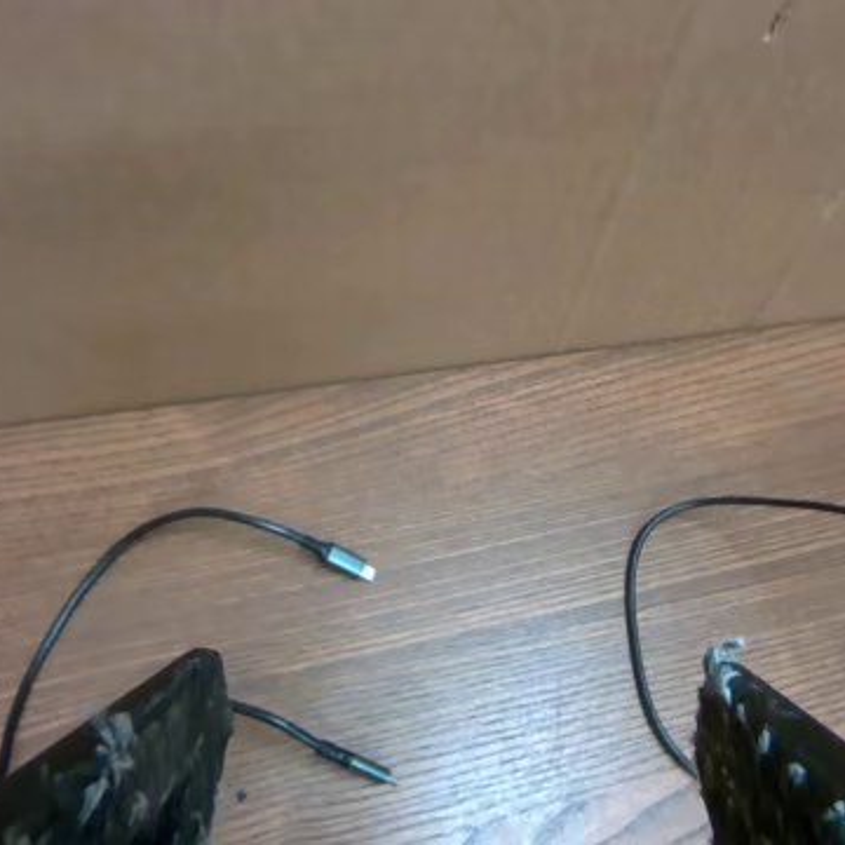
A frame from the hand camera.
<question>What's the offset between my fingertips and the plain brown board at (88,207), per axis of my own frame? Answer in m.</question>
<answer>0.162 metres left; 0.013 metres up; 0.254 metres forward</answer>
